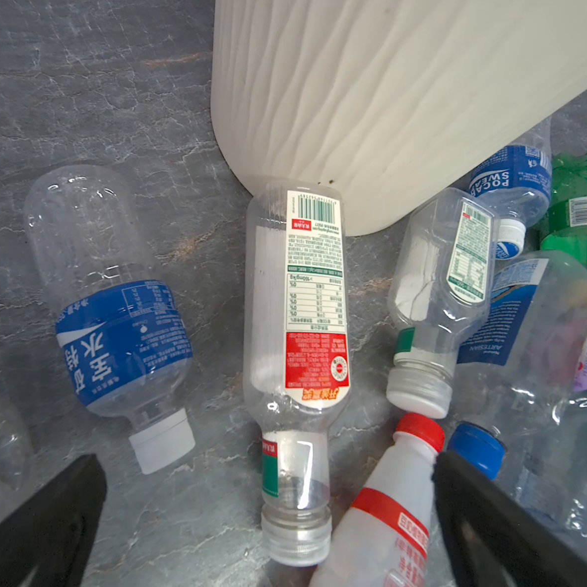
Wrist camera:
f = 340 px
<question>the red-white label at 298,310 or the white red-capped bottle at 392,506 closer to fingers</question>
<answer>the red-white label</answer>
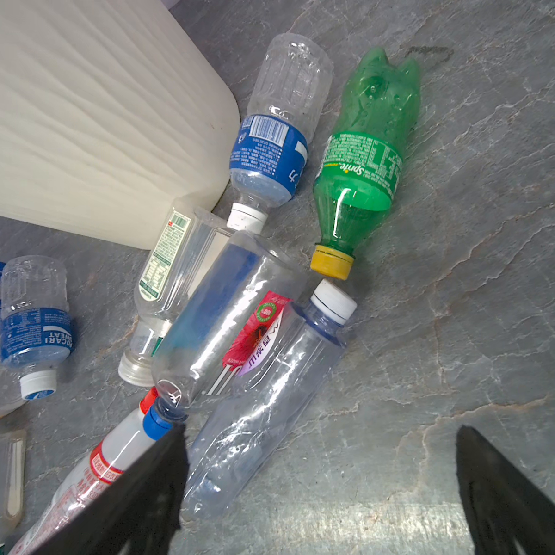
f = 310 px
<question>the yellow cap at 333,262 or the green bottle at 367,158 closer to fingers</question>
<answer>the yellow cap</answer>
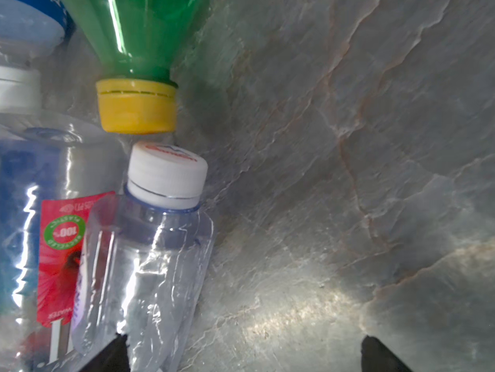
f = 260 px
<question>the white cap at 167,178 or the green plastic bottle at 140,26 closer to fingers</question>
<answer>the white cap</answer>
